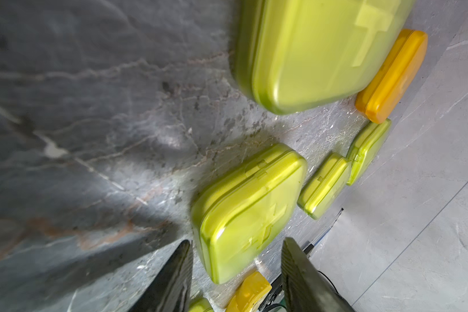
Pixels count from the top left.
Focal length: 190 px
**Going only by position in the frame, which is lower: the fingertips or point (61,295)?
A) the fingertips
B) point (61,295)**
B

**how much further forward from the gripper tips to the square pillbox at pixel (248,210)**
0.5 cm.

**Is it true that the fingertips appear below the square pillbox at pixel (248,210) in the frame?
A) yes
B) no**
A

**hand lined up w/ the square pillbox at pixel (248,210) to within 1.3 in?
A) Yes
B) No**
A

